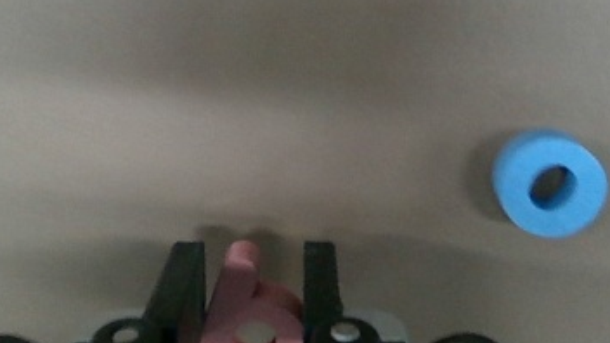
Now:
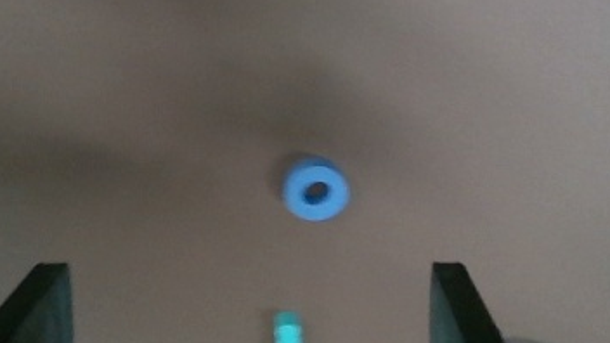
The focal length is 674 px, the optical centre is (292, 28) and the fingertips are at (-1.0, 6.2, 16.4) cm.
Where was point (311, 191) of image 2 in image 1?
[543, 187]
